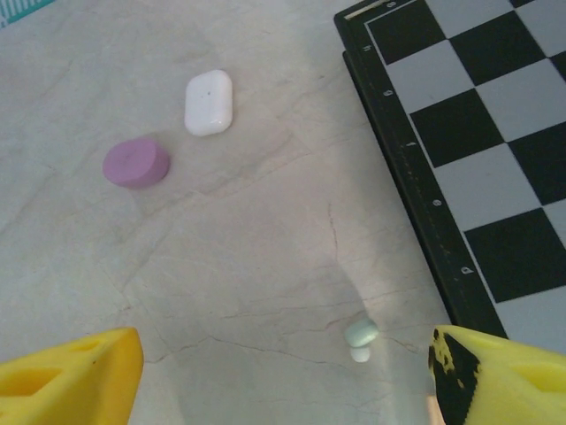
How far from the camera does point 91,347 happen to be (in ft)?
0.254

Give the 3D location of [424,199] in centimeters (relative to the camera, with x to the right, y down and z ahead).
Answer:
(8.4, -0.8, 19.8)

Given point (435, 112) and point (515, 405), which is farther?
point (435, 112)

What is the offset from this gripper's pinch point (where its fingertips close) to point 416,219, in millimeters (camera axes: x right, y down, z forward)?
(79, -32, 109)

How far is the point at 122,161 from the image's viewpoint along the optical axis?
309mm

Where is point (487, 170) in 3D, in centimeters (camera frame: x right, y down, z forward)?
(11.6, -2.4, 19.1)

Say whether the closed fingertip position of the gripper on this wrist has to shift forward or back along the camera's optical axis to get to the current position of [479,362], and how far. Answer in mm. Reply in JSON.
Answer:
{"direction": "back", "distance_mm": 23}

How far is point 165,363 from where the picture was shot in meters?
0.271

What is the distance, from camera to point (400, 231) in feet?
0.781

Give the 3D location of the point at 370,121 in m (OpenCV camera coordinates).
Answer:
(0.070, -0.070, 0.266)

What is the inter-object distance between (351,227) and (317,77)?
0.134 meters

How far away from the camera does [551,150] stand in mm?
183

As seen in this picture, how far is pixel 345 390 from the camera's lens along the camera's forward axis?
0.223 metres

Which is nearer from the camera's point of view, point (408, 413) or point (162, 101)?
point (408, 413)

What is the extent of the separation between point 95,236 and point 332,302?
233 mm

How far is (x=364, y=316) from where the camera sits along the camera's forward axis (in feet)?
0.760

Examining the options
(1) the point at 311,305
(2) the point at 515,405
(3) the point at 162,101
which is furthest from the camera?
(3) the point at 162,101

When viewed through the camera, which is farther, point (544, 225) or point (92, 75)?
point (92, 75)

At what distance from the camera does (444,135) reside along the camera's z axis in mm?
204

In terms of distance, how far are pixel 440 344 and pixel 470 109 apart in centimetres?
16.6

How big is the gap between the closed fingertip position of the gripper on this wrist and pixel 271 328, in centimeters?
16.4

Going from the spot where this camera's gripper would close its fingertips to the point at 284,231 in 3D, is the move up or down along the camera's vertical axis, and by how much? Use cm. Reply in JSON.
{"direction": "up", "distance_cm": 2.1}

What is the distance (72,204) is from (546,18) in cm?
41.0

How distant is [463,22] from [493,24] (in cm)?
1.7

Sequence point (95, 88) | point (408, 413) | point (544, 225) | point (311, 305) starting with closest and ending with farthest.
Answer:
point (544, 225) < point (408, 413) < point (311, 305) < point (95, 88)

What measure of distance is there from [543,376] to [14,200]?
1.555 feet

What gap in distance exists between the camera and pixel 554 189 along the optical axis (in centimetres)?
17.8
